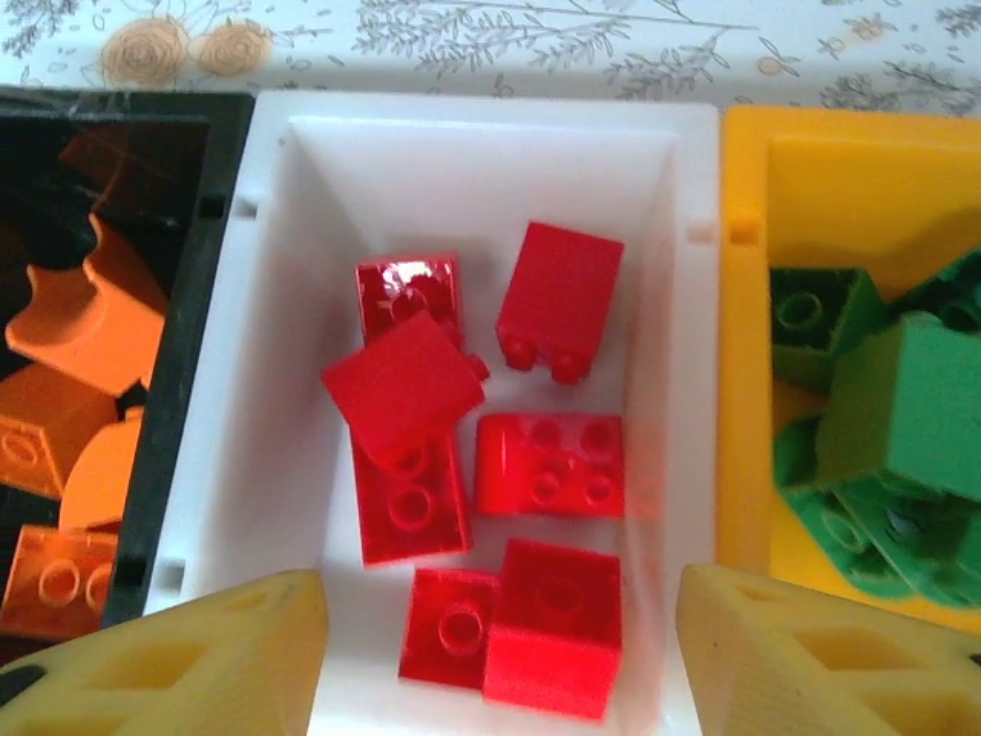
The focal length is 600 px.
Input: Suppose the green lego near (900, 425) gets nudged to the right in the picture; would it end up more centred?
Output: No
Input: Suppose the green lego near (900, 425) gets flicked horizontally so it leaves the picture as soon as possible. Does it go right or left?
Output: Right
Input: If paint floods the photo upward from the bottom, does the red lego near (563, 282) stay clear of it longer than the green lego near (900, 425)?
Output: Yes
